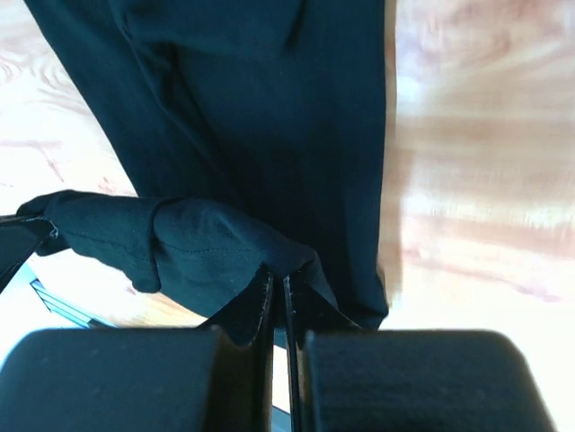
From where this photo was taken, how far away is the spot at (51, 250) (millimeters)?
226
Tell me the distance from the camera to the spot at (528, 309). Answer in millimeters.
172
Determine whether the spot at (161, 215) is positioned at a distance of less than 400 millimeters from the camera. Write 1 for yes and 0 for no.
1
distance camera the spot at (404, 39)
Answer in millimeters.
137
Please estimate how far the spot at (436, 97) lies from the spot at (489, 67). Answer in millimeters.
21
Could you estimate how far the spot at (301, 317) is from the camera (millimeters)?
81
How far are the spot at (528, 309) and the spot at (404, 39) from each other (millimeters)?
143
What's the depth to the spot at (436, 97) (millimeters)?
143
